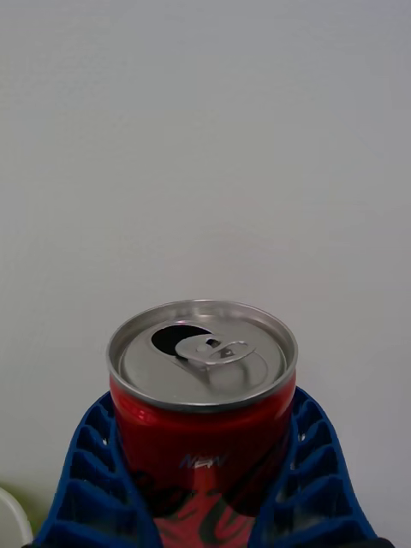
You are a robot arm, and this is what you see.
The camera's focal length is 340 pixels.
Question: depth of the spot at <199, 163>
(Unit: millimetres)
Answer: 180mm

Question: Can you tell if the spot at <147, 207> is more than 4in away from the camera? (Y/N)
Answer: Y

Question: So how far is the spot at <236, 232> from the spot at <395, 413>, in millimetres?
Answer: 165mm

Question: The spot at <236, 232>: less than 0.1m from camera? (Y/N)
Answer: N

